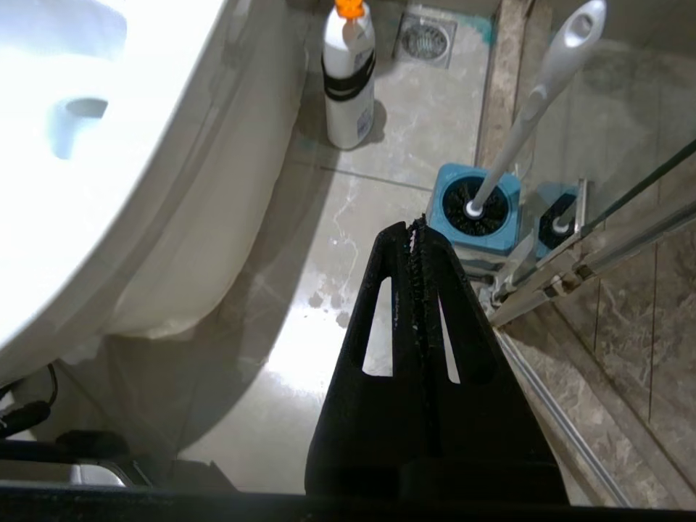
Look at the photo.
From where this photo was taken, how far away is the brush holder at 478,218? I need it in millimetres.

about 549 millimetres

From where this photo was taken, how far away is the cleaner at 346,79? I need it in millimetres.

about 584 millimetres

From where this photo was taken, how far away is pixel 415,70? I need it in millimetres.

about 793 millimetres

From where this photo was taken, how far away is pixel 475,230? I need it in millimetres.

about 545 millimetres

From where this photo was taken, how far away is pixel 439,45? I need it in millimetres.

about 807 millimetres

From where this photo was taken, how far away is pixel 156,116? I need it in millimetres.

about 318 millimetres

